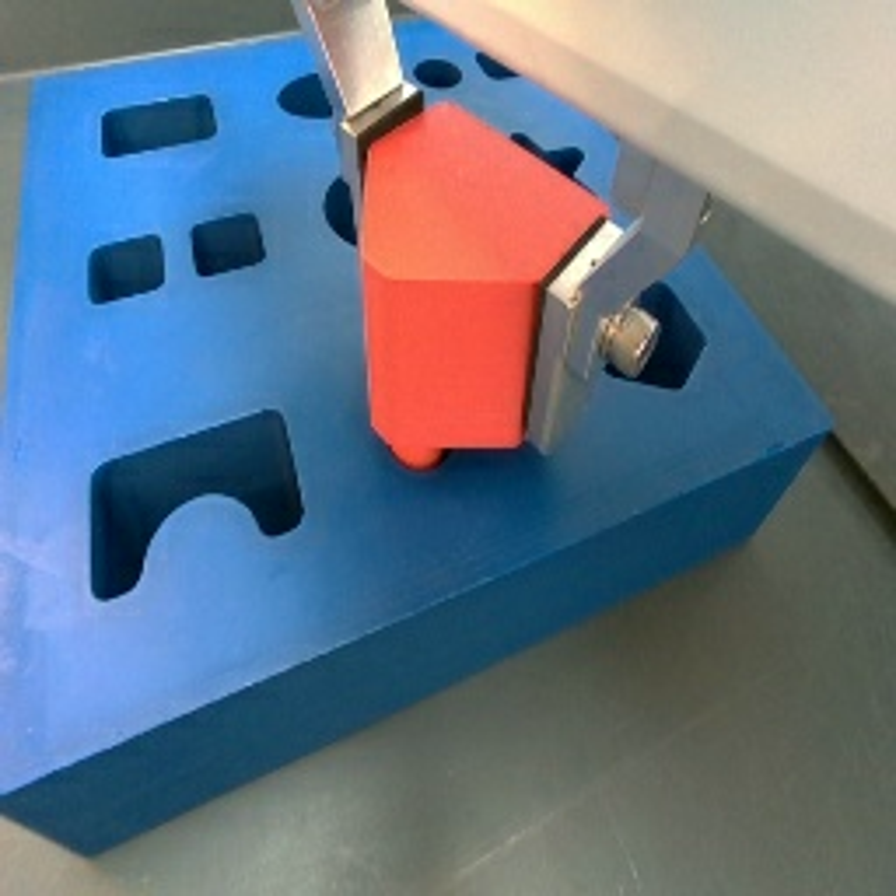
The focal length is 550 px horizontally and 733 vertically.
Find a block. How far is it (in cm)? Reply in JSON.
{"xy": [421, 579], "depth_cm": 13.2}
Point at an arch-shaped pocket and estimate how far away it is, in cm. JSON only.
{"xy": [194, 467], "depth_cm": 15.5}
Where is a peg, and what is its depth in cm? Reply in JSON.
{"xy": [467, 309], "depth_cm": 11.2}
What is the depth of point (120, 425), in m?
0.148
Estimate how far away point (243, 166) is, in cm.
20.8
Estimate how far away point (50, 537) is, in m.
0.131
